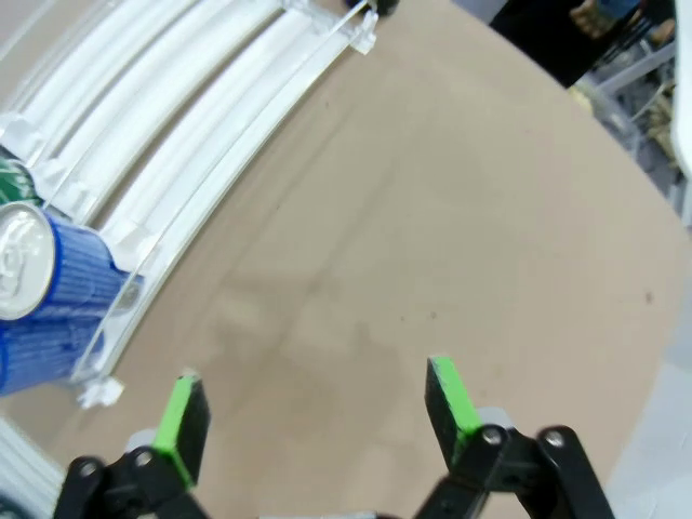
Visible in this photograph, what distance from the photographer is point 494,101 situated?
34.2 centimetres

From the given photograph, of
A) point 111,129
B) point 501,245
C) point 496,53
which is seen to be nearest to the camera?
point 111,129

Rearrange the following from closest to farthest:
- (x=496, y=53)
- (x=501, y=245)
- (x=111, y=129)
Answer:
(x=111, y=129) → (x=501, y=245) → (x=496, y=53)

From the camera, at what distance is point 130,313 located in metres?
0.256

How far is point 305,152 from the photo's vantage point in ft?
0.983

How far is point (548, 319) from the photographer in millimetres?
328

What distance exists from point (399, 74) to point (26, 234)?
314mm

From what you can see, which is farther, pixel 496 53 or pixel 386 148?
pixel 496 53

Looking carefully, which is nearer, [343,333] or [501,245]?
[343,333]

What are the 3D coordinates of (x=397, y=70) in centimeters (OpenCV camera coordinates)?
(4.5, -17.8, 32.4)

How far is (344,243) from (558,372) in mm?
234

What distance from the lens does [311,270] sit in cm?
29.1

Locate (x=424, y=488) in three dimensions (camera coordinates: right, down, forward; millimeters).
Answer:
(65, 185, 290)

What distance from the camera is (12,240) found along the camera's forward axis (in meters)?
0.126

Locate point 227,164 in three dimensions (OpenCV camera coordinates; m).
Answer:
(-0.090, -0.078, 0.282)

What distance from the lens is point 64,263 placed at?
0.142 meters

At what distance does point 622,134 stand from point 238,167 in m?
1.809

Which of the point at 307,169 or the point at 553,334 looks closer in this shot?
the point at 307,169

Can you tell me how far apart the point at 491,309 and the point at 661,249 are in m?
0.279

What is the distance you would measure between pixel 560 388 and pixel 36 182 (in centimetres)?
46.6

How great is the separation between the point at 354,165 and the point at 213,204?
0.114 m

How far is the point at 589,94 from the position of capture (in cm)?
137.4

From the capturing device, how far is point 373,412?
0.289m
